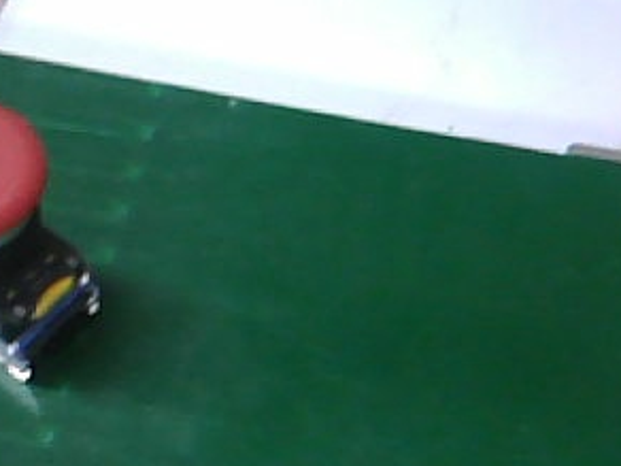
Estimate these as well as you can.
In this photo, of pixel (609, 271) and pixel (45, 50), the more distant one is pixel (45, 50).
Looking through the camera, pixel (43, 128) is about 32.4 cm away.
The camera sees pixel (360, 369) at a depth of 28.9 cm.
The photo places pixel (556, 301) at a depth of 30.4 cm.
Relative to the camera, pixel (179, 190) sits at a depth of 31.6 cm.
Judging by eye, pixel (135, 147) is 32.3 cm from the camera.
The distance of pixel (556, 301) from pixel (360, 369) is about 6.2 cm.
